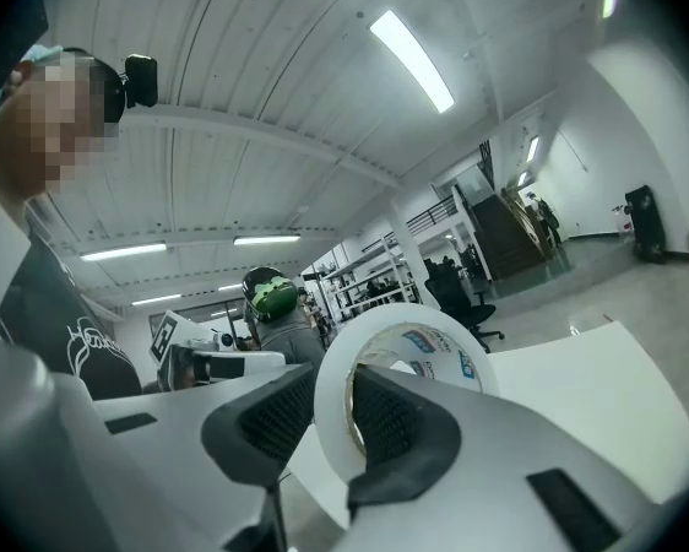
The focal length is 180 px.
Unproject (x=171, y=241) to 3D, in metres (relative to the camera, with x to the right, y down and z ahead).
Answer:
(-2.288, -0.451, 1.860)

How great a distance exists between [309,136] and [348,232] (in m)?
2.26

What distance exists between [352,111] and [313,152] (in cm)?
55.4

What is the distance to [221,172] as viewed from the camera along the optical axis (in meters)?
1.48

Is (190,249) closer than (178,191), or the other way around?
(178,191)

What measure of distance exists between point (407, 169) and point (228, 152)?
2.51 meters

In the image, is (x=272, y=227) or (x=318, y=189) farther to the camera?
(x=272, y=227)

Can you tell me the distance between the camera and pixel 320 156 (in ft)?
5.60

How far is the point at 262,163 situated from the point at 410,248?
2438 millimetres

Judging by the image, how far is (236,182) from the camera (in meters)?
1.69

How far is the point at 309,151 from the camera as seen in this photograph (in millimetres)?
1591

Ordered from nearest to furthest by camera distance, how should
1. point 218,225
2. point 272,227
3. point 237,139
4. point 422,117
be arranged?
point 237,139 → point 422,117 → point 218,225 → point 272,227

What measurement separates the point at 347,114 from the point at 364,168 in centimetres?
77.0

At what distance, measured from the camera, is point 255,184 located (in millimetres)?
1858

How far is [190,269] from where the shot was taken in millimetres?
2963

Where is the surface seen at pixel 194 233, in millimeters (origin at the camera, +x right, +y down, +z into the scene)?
(-2073, -578, 2084)

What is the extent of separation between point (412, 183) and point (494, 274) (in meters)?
2.67

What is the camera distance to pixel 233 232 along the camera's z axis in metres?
2.48

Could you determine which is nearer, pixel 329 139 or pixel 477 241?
pixel 329 139

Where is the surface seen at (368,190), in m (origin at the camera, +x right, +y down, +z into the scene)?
(0.401, -1.405, 2.869)

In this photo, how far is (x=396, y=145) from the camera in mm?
2017

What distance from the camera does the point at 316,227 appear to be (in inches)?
138.65

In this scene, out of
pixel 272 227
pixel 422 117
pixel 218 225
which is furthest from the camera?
pixel 272 227
